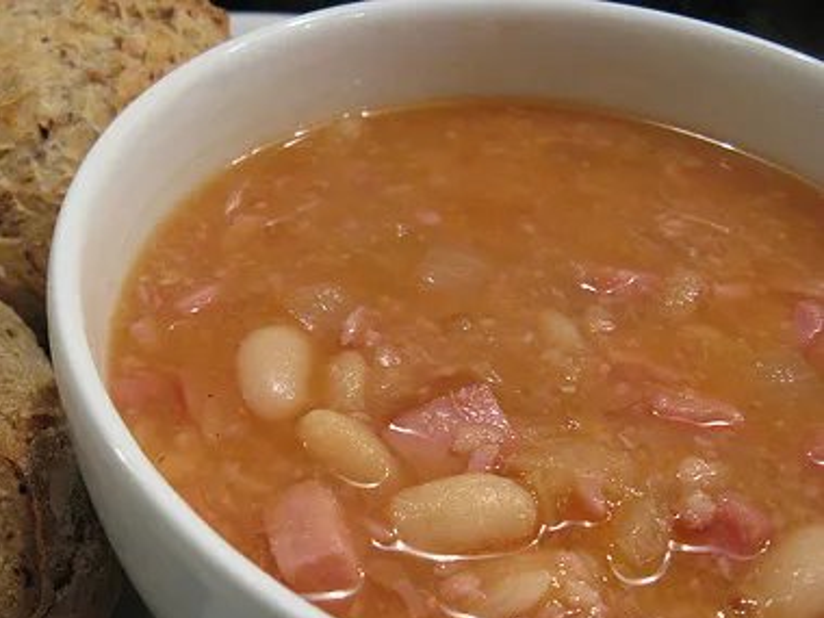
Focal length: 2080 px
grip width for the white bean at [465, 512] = 0.3 inches
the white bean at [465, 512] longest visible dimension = 0.6 inches
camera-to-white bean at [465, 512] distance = 8.9 inches
